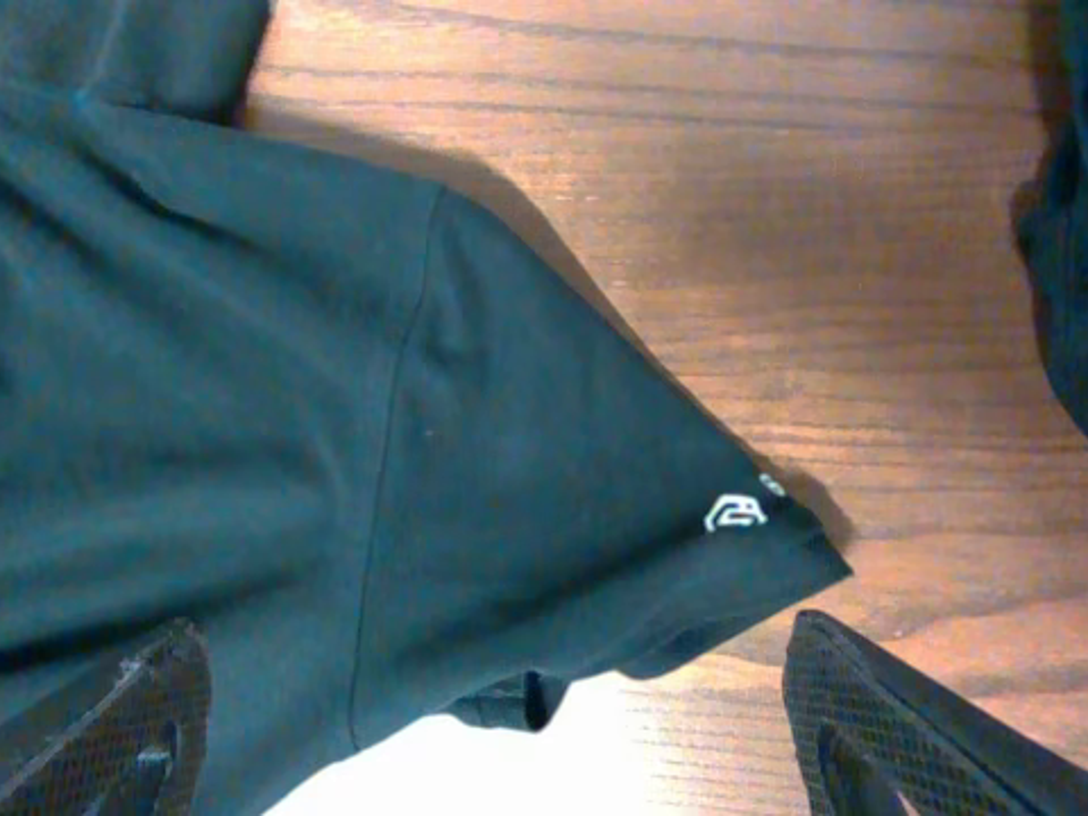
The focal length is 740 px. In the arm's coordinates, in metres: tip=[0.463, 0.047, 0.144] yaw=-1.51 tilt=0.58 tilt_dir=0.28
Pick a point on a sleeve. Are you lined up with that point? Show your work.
Sleeve: at (182, 409)
Where the gripper would land: (558, 574)
Gap right in the picture ~ -0.137 m
Gap up in the picture ~ 0.056 m
Picture right, in the arm's axes = (cos(yaw), sin(yaw)) = (cos(-1.51), sin(-1.51)) = (0.061, -0.998)
Picture up, in the arm's axes = (-sin(yaw), cos(yaw)) = (0.998, 0.061)
Move = gap right * picture right + gap up * picture up = -0.137 * (0.061, -0.998) + 0.056 * (0.998, 0.061) = (0.048, 0.140) m
New position = tip + move = (0.463, 0.047) + (0.048, 0.140) = (0.511, 0.187) m
Distance to move = sqrt(0.048**2 + 0.140**2) = 0.148 m
Lined up (within 0.02 m)? 0.148 >= 0.02, so no
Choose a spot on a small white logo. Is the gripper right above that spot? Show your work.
Small white logo: at (737, 513)
Where the gripper would land: (558, 574)
Gap right in the picture ~ 0.057 m
Gap up in the picture ~ 0.020 m
Picture right, in the arm's axes = (cos(yaw), sin(yaw)) = (cos(-1.51), sin(-1.51)) = (0.061, -0.998)
Picture up, in the arm's axes = (-sin(yaw), cos(yaw)) = (0.998, 0.061)
Move = gap right * picture right + gap up * picture up = 0.057 * (0.061, -0.998) + 0.020 * (0.998, 0.061) = (0.023, -0.056) m
New position = tip + move = (0.463, 0.047) + (0.023, -0.056) = (0.486, -0.009) m
Distance to move = sqrt(0.023**2 + (-0.056)**2) = 0.061 m
Lined up (within 0.02 m)? 0.061 >= 0.02, so no
